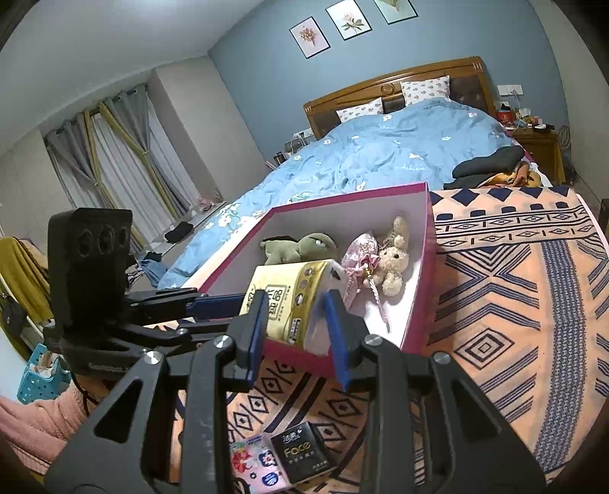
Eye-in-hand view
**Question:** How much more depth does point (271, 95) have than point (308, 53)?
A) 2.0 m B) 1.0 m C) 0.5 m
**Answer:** C

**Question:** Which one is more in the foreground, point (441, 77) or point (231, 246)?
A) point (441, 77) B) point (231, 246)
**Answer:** B

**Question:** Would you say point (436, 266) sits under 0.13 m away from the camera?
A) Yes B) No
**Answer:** B

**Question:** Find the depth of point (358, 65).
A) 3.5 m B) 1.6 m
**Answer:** B

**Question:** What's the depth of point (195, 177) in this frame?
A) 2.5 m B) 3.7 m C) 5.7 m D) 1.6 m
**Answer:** A

